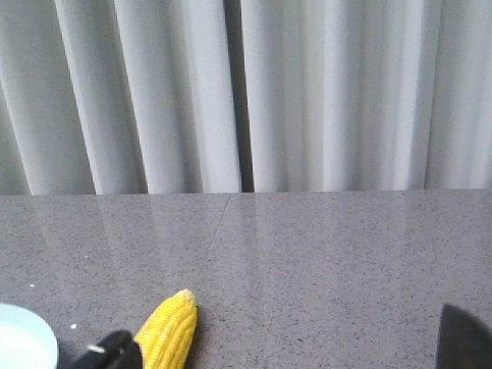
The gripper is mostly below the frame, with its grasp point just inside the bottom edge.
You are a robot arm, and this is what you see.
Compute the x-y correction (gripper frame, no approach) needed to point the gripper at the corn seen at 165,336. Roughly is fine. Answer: left: 10 cm, down: 17 cm
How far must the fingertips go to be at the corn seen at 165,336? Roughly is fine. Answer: 33 cm
